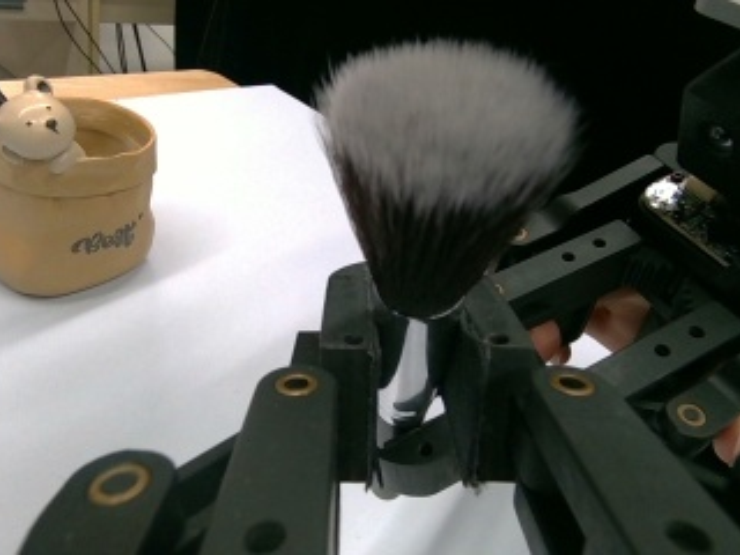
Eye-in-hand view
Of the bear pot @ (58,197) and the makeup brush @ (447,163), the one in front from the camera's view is the makeup brush.
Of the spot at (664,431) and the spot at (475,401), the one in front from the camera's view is the spot at (475,401).
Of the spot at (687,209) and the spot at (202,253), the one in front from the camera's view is the spot at (687,209).
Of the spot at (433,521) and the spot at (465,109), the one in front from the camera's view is the spot at (465,109).
